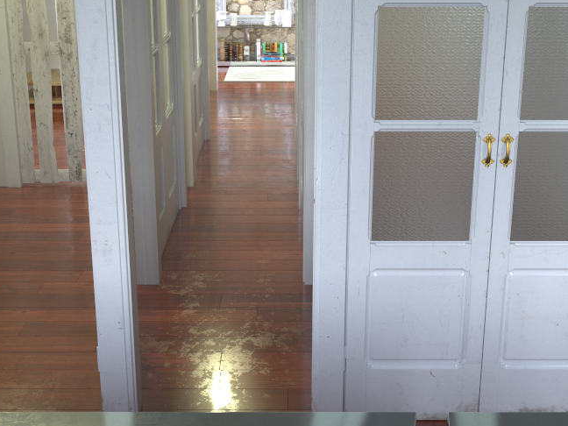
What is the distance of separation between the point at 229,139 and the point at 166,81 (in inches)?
78.0

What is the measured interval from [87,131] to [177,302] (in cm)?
153

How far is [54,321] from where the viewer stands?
381cm

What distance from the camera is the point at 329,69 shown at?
8.49 ft

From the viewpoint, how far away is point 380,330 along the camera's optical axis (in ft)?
9.71

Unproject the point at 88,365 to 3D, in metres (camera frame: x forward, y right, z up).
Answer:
(3.45, -0.85, -0.66)

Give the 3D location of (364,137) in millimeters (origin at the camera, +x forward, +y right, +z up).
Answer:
(2682, 278, 263)

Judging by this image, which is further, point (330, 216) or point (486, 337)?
point (486, 337)

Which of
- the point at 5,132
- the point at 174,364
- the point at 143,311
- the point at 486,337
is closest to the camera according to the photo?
the point at 486,337

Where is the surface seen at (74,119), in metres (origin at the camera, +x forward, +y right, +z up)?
(5.58, -1.52, 0.67)

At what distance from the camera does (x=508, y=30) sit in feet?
8.37

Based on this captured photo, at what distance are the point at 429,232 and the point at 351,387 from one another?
680 mm

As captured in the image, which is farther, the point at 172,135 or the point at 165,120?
the point at 172,135

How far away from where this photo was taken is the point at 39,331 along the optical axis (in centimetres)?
372

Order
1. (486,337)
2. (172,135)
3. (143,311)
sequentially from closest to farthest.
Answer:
(486,337)
(143,311)
(172,135)

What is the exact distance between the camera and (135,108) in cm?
385

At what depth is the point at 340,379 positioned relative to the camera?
118 inches

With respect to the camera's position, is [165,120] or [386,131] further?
[165,120]

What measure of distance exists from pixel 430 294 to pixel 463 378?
37 cm

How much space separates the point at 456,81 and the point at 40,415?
1.65 m

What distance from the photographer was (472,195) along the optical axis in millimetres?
2776

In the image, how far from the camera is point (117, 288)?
2.87 metres

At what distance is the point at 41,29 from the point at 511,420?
445cm
